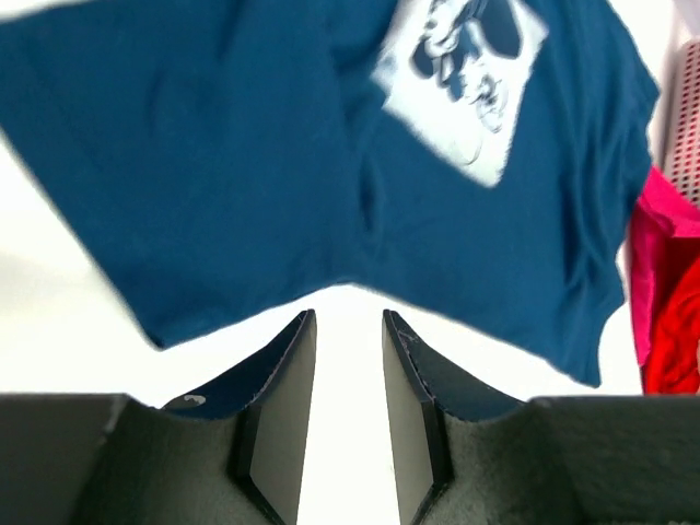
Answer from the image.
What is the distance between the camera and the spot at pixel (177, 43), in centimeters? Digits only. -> 19.8
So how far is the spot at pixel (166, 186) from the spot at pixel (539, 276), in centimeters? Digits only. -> 33.7
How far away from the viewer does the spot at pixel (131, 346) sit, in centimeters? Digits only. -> 19.9
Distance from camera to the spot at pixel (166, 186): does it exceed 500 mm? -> Nope
